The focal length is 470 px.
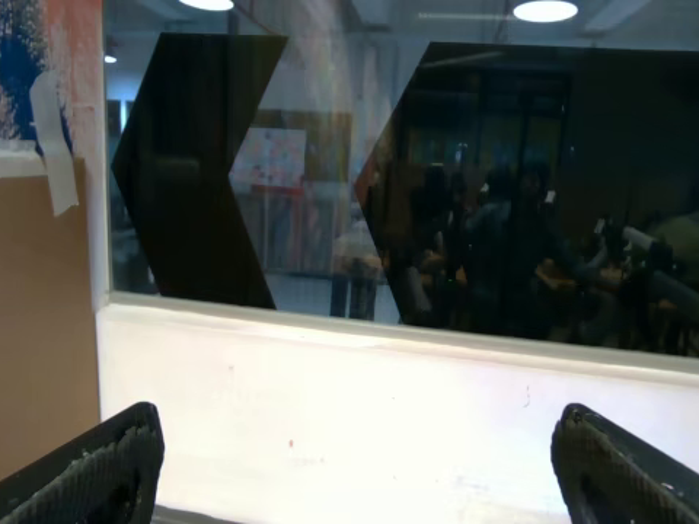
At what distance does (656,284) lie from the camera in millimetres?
645

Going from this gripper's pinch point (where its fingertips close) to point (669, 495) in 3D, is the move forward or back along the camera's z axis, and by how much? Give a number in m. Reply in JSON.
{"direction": "back", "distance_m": 0.033}

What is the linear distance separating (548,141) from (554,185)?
6.0cm

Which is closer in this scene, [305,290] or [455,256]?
[455,256]

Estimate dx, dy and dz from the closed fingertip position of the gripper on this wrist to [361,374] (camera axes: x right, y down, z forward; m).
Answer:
(0.019, 0.140, 0.634)

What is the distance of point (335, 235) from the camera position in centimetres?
72.4

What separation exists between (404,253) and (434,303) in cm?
8.8

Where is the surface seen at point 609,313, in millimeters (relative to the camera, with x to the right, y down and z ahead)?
(369, 73, 664)

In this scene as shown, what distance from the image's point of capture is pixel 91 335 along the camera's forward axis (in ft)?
2.56

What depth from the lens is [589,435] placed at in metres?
0.08

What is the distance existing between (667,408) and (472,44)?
1.892ft

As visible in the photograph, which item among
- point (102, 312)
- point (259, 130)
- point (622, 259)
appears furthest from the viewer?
point (102, 312)

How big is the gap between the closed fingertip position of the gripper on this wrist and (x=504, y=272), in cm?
62.9

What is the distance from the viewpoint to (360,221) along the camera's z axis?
71.2 cm

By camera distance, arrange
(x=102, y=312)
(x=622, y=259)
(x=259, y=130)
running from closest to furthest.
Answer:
(x=622, y=259) < (x=259, y=130) < (x=102, y=312)

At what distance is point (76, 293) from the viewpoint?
0.74 meters

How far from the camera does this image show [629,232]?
0.64 metres

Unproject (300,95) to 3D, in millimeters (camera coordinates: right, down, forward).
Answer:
(-72, -245, 695)

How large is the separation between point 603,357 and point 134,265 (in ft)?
2.47

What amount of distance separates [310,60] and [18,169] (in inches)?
16.49

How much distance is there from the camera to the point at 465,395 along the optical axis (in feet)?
2.31

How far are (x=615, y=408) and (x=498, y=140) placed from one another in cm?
41.8

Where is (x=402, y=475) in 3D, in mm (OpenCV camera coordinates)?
(85, 340, 750)

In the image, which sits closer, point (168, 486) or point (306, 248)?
point (306, 248)

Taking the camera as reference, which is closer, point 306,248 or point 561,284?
point 561,284

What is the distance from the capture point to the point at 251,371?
764mm

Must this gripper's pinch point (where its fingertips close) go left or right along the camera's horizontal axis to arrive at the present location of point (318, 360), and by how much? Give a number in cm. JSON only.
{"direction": "left", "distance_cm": 4.9}
